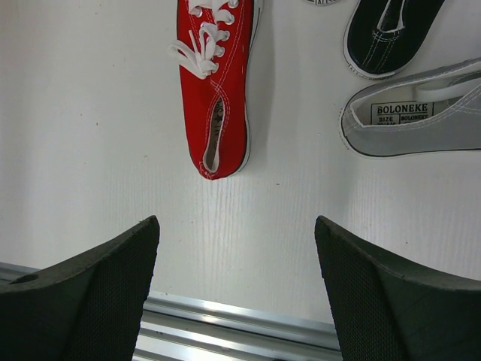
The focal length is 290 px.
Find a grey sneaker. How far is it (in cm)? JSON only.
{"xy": [425, 112], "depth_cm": 25.1}
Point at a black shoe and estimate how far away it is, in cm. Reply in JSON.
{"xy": [386, 31], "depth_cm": 20.1}
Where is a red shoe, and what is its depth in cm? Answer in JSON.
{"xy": [218, 29], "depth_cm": 26.9}
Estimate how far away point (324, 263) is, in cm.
13.1
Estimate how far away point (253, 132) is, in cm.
31.5
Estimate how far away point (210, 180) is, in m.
0.334
